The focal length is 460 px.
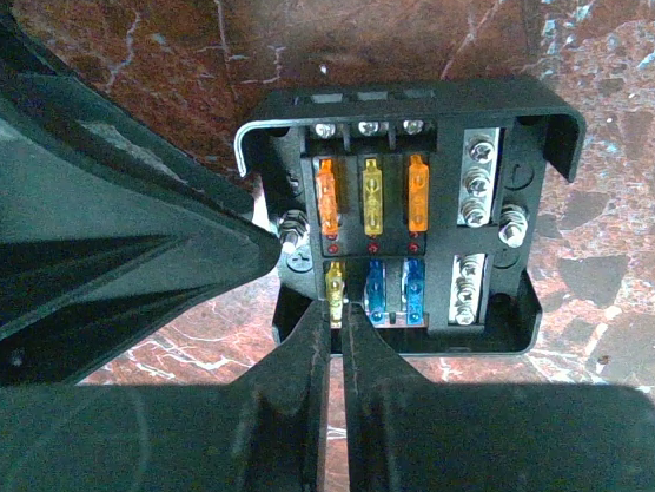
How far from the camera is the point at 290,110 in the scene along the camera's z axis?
4.61 inches

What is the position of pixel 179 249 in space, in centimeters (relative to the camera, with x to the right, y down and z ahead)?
(-3.7, 0.1, 11.6)

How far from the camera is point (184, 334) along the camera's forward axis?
0.207 metres

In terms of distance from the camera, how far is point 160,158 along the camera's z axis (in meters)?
0.130

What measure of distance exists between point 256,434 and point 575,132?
0.352 feet

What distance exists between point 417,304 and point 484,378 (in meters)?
0.087

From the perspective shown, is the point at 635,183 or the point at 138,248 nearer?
the point at 138,248

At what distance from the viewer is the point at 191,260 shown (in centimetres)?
12.1

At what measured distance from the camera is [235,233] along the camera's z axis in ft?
0.401

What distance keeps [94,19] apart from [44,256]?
0.079m

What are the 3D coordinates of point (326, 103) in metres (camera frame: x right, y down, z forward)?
(0.000, -0.037, 0.119)

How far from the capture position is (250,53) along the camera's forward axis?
138 mm

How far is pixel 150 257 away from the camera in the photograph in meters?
0.110

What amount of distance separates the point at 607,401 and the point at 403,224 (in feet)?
0.337

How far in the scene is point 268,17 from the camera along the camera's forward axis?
132 millimetres

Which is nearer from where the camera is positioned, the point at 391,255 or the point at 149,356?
the point at 391,255

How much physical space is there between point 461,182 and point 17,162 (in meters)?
0.100

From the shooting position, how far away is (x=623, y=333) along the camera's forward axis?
0.187 metres

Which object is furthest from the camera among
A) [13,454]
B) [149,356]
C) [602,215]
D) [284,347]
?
[149,356]

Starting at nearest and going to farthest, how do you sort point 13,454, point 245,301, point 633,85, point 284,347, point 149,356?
point 13,454 → point 284,347 → point 633,85 → point 245,301 → point 149,356

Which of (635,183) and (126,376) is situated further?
(126,376)

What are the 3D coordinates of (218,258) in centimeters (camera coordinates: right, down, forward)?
(-2.9, 0.4, 12.5)

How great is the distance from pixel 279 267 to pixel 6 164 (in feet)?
0.289
